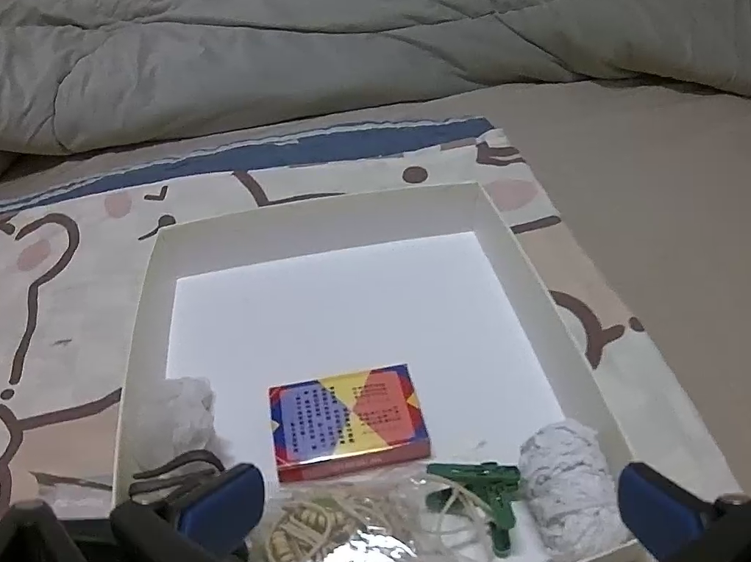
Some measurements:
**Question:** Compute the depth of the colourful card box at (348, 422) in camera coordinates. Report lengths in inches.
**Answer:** The colourful card box at (348, 422) sits about 12.4 inches away.

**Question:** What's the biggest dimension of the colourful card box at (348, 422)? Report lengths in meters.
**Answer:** Probably 0.090 meters.

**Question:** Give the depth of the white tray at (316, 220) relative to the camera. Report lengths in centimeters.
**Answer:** The camera is 43.5 centimeters from the white tray at (316, 220).

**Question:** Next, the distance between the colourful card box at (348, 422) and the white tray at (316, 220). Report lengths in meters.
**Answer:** I get 0.195 meters.

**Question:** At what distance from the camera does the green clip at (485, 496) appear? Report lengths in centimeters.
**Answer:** About 28.6 centimeters.

